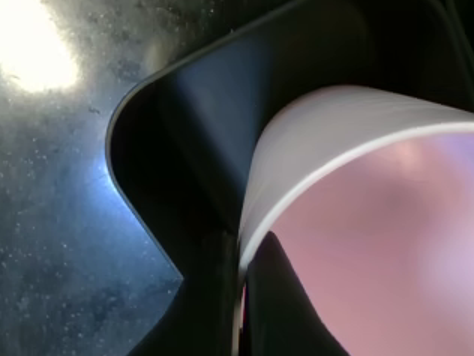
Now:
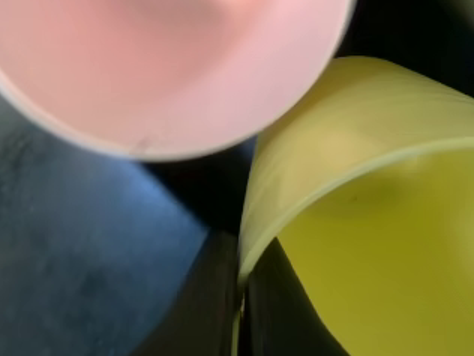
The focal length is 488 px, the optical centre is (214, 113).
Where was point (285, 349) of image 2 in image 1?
on the gripper
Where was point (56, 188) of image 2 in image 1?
hidden
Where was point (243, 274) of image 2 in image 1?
on the gripper
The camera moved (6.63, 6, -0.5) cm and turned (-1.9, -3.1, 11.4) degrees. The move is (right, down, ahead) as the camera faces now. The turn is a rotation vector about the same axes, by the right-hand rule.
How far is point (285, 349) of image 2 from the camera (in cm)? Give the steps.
In image 1: it moves with the camera, so can't triangulate
Depth ≈ 6.3 cm
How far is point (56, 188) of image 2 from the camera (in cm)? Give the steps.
In image 1: hidden, so can't triangulate
Depth ≈ 19.8 cm
